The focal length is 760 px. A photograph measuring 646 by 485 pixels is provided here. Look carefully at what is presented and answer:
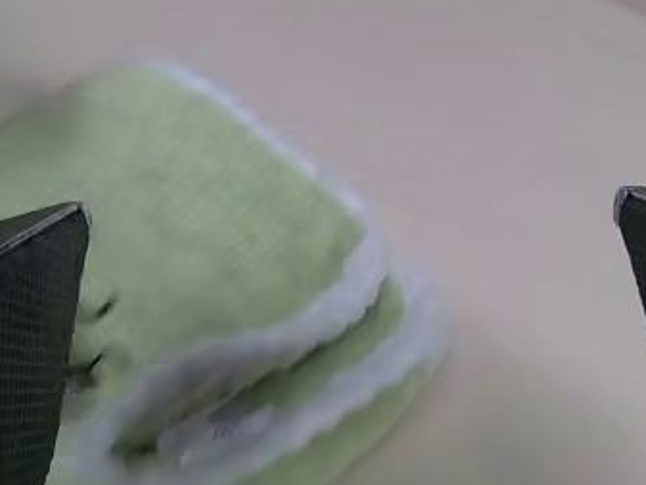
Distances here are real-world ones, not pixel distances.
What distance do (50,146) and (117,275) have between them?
67 millimetres

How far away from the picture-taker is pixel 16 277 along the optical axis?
7.6 cm

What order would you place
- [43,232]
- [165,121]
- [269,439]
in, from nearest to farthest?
[43,232] < [269,439] < [165,121]

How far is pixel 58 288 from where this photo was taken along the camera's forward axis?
9.0 centimetres

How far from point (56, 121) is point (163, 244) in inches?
2.93

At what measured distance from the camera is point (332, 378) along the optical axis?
0.712ft

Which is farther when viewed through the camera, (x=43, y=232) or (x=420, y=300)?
(x=420, y=300)

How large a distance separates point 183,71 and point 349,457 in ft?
0.58

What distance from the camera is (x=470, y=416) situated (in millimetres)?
215

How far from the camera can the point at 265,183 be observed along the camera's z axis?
0.27 metres

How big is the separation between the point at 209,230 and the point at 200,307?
0.04 meters

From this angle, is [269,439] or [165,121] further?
[165,121]

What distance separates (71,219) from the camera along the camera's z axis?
0.322ft

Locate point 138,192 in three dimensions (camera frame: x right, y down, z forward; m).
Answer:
(-0.064, -0.017, 0.260)

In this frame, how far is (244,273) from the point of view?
238 millimetres

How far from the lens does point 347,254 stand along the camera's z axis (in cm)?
24.8

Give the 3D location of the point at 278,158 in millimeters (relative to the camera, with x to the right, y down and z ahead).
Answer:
(-16, -31, 278)

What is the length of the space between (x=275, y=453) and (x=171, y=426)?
0.090ft

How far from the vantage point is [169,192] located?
0.26 m

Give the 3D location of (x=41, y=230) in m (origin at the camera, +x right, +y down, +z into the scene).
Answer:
(-0.033, -0.001, 0.087)

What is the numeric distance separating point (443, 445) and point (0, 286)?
0.16 m

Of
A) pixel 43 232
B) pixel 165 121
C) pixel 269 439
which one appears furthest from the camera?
pixel 165 121
